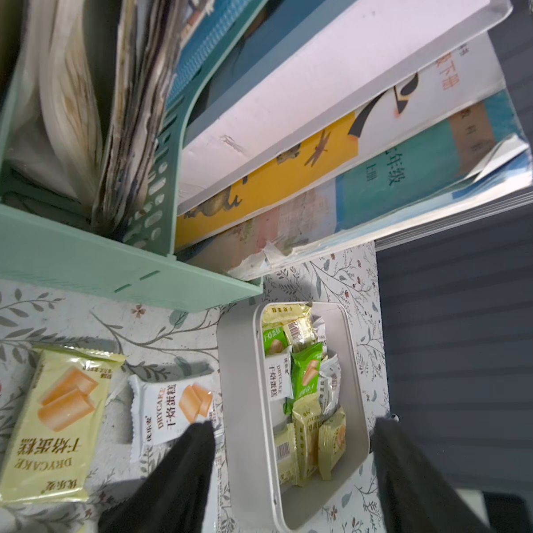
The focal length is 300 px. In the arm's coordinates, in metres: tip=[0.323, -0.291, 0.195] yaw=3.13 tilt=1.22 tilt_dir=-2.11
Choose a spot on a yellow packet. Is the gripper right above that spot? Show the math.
Yellow packet: at (55, 435)
Where the gripper would land: (70, 433)
Error right in the picture ≈ -0.008 m
Error up in the picture ≈ -0.001 m
Picture right, in the arm's axes = (cos(yaw), sin(yaw)) = (cos(3.13), sin(3.13)) = (-1.000, 0.012)
Picture up, in the arm's axes = (-sin(yaw), cos(yaw)) = (-0.012, -1.000)
Move = error right · picture right + error up · picture up = -0.008 · (-1.000, 0.012) + (-0.001) · (-0.012, -1.000) = (0.008, 0.001) m
Goal = tip + move = (0.323, -0.291) + (0.008, 0.001) = (0.331, -0.290) m
Distance to move = √(0.008² + 0.001²) = 0.008 m
Lined up (within 0.02 m)? 0.008 < 0.02, so yes
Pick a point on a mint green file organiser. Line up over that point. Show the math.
Mint green file organiser: at (61, 258)
Where the gripper would land: (70, 433)
Error right in the picture ≈ -0.046 m
Error up in the picture ≈ 0.078 m
Picture right, in the arm's axes = (cos(yaw), sin(yaw)) = (cos(3.13), sin(3.13)) = (-1.000, 0.012)
Picture up, in the arm's axes = (-sin(yaw), cos(yaw)) = (-0.012, -1.000)
Move = error right · picture right + error up · picture up = -0.046 · (-1.000, 0.012) + 0.078 · (-0.012, -1.000) = (0.045, -0.079) m
Goal = tip + move = (0.323, -0.291) + (0.045, -0.079) = (0.368, -0.370) m
Distance to move = √(0.045² + (-0.079)²) = 0.091 m
Lined up already (within 0.02 m)? 0.091 ≥ 0.02, so no
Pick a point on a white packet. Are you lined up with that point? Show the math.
White packet: at (173, 404)
Where the gripper would land: (70, 433)
Error right in the picture ≈ 0.065 m
Error up in the picture ≈ 0.019 m
Picture right, in the arm's axes = (cos(yaw), sin(yaw)) = (cos(3.13), sin(3.13)) = (-1.000, 0.012)
Picture up, in the arm's axes = (-sin(yaw), cos(yaw)) = (-0.012, -1.000)
Move = error right · picture right + error up · picture up = 0.065 · (-1.000, 0.012) + 0.019 · (-0.012, -1.000) = (-0.065, -0.018) m
Goal = tip + move = (0.323, -0.291) + (-0.065, -0.018) = (0.258, -0.309) m
Distance to move = √((-0.065)² + (-0.018)²) = 0.067 m
Lined up (within 0.02 m)? 0.067 ≥ 0.02, so no
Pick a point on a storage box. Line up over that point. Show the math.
Storage box: at (265, 507)
Where the gripper would land: (70, 433)
Error right in the picture ≈ 0.149 m
Error up in the picture ≈ -0.051 m
Picture right, in the arm's axes = (cos(yaw), sin(yaw)) = (cos(3.13), sin(3.13)) = (-1.000, 0.012)
Picture up, in the arm's axes = (-sin(yaw), cos(yaw)) = (-0.012, -1.000)
Move = error right · picture right + error up · picture up = 0.149 · (-1.000, 0.012) + (-0.051) · (-0.012, -1.000) = (-0.148, 0.053) m
Goal = tip + move = (0.323, -0.291) + (-0.148, 0.053) = (0.175, -0.238) m
Distance to move = √((-0.148)² + 0.053²) = 0.157 m
Lined up already (within 0.02 m)? 0.157 ≥ 0.02, so no
